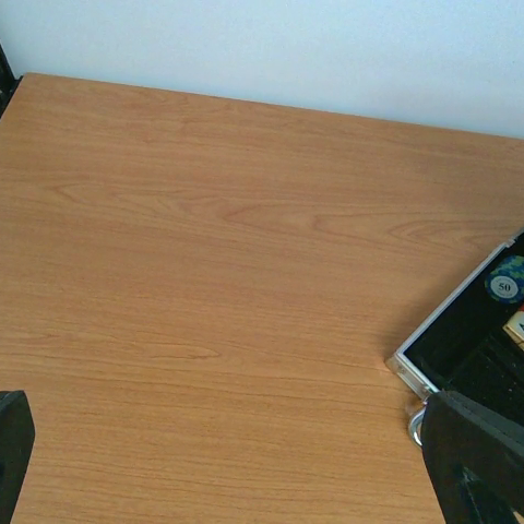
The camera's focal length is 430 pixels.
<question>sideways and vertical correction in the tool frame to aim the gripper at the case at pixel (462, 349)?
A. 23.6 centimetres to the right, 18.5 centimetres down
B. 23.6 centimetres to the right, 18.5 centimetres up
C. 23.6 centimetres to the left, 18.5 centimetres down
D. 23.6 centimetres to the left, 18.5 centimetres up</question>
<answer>A.</answer>
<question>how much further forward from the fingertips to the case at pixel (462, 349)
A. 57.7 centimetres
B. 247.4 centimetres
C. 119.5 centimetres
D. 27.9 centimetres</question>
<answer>D.</answer>
